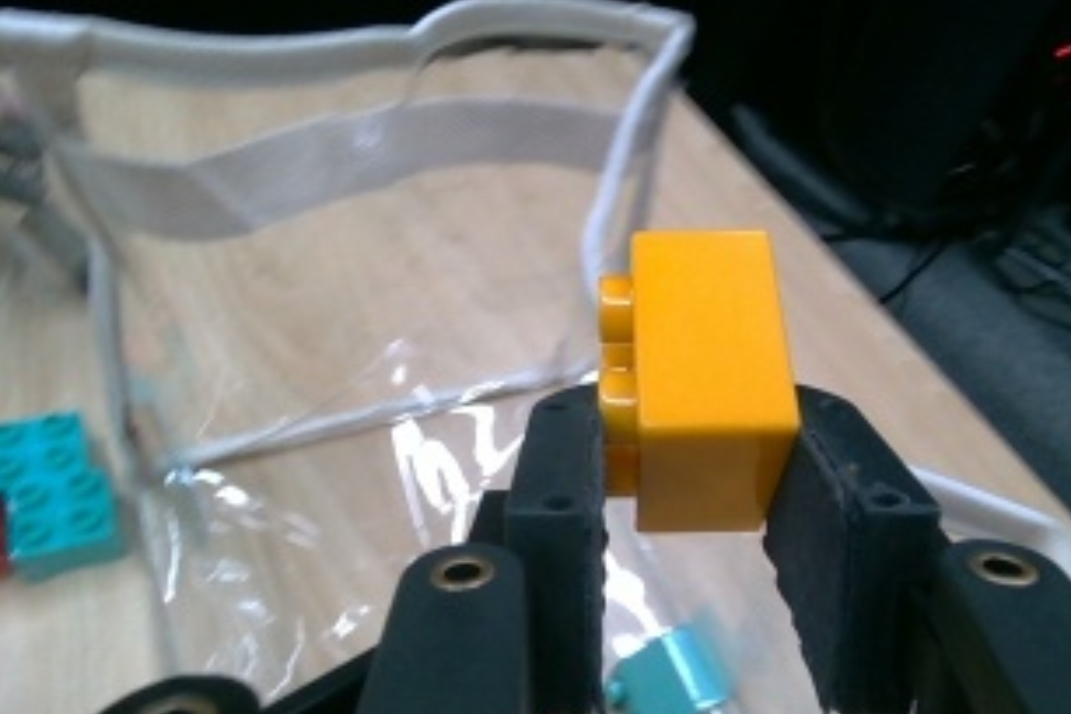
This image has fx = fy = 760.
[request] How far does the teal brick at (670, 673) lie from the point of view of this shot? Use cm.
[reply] 28.2cm.
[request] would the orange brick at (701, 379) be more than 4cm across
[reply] No.
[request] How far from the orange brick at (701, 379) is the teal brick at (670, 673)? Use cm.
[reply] 21.5cm.
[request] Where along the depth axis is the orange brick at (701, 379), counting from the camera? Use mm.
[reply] 94mm.
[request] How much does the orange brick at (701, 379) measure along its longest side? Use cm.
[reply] 4.4cm.
